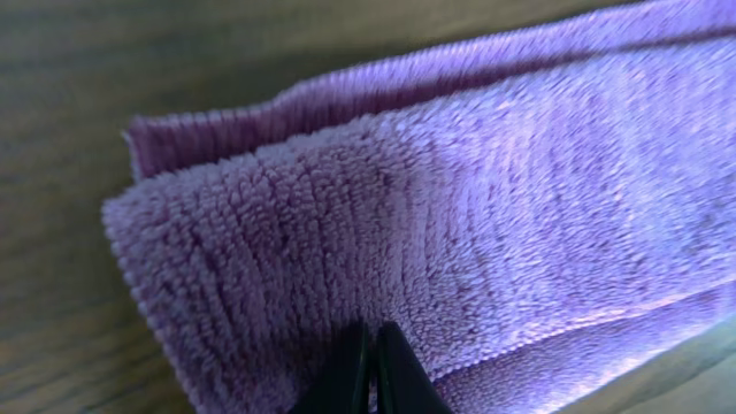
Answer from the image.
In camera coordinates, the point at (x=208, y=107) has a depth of 10.7 cm.
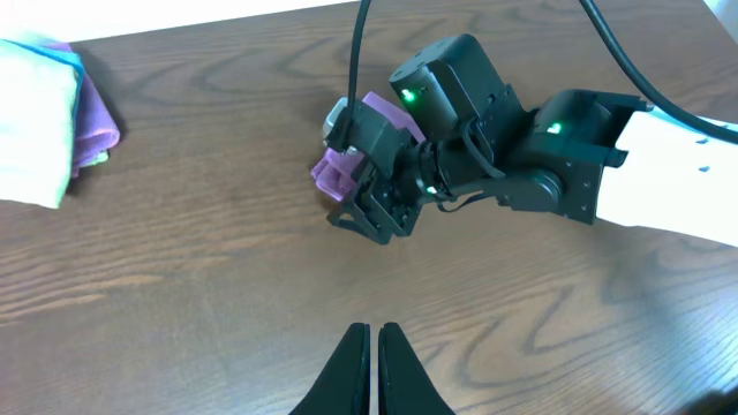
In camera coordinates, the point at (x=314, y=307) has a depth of 43.7 cm.
